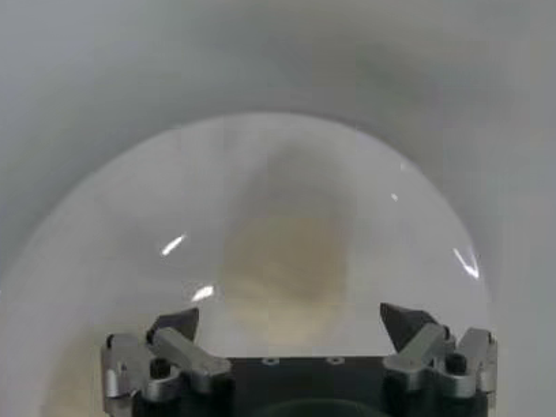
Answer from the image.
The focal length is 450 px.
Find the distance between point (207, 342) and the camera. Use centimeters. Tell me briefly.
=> Roughly 26.8 cm from the viewpoint.
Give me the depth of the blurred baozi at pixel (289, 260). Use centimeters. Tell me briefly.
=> I'd estimate 27.9 cm.
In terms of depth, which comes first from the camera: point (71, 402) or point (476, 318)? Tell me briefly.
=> It looks like point (71, 402) is nearer.
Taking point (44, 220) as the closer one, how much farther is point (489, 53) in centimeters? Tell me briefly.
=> 8.1 cm.
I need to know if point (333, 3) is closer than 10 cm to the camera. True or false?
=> false
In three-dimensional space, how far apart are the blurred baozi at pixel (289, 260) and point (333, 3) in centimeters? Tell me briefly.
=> Somewhere around 16.3 cm.
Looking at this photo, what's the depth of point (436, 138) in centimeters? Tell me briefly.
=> 31.1 cm.
